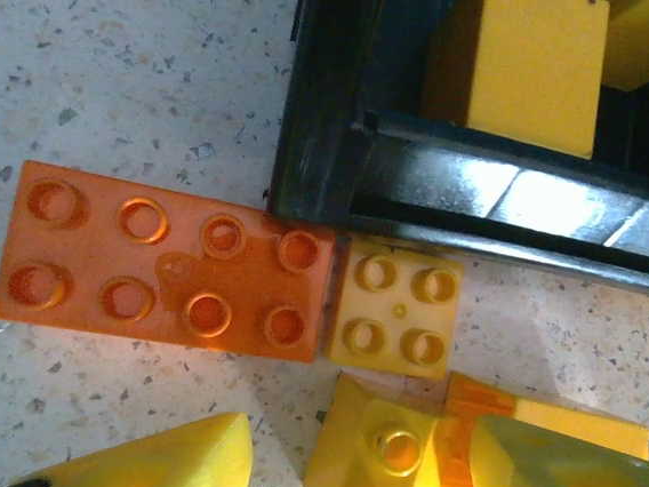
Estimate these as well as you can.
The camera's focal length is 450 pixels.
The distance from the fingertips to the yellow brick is 0.4 in.
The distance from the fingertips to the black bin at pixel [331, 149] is 2.3 in.
